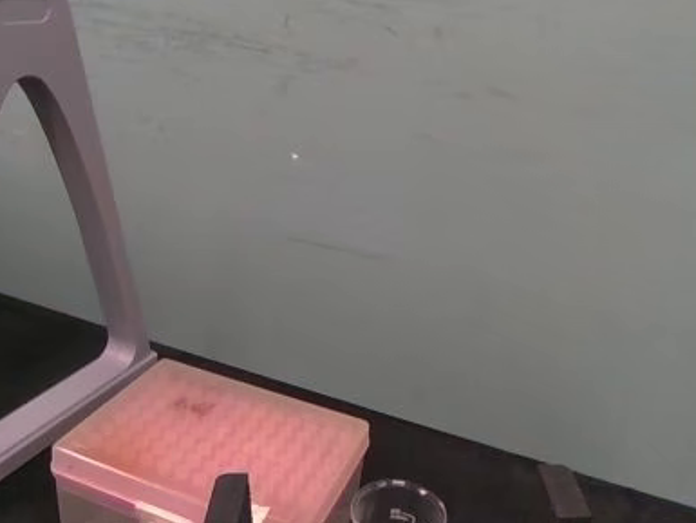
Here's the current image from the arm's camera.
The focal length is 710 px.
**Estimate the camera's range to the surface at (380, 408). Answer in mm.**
763 millimeters

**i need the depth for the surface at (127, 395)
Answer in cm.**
33.3 centimeters

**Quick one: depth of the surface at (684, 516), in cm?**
36.6 centimeters

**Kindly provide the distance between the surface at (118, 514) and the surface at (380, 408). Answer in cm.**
49.1 centimeters

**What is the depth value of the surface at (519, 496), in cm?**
36.8 centimeters

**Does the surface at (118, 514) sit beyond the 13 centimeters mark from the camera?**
Yep

